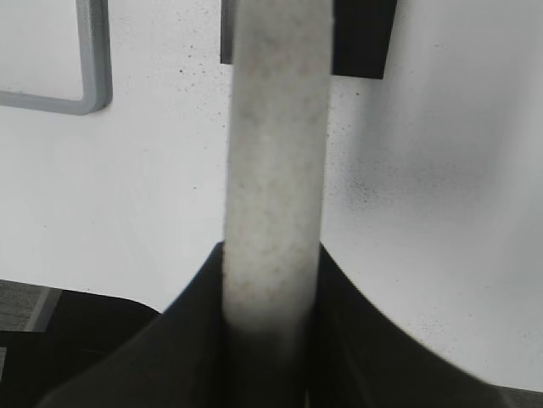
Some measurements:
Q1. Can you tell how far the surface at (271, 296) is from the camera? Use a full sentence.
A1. The estimated depth of the surface at (271, 296) from the camera is 8.5cm.

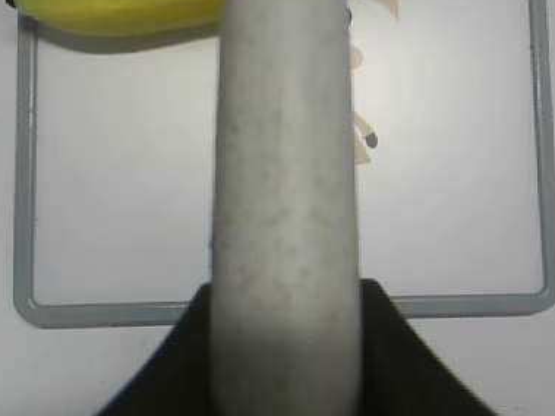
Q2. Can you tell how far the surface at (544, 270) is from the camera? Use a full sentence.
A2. The estimated depth of the surface at (544, 270) from the camera is 28.9cm.

